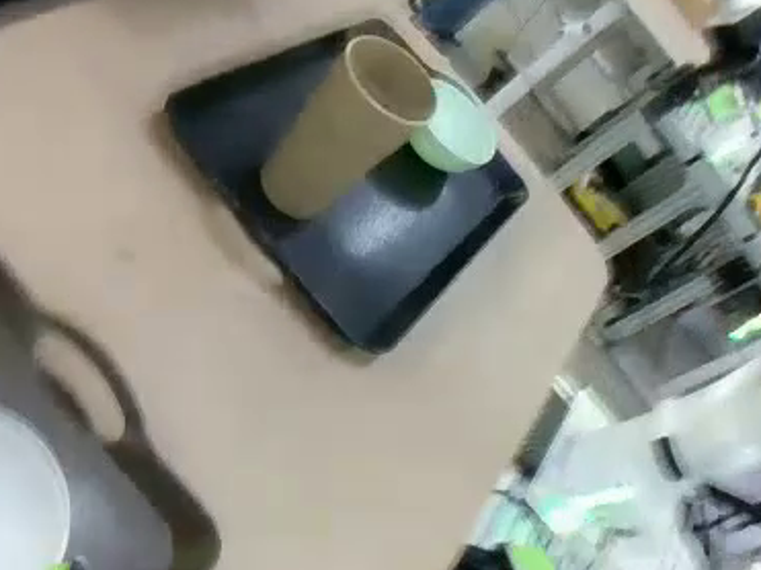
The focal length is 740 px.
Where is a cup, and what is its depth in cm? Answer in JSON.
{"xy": [368, 107], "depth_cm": 51.8}
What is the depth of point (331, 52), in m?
0.778
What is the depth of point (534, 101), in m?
2.996
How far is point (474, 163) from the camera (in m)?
0.761
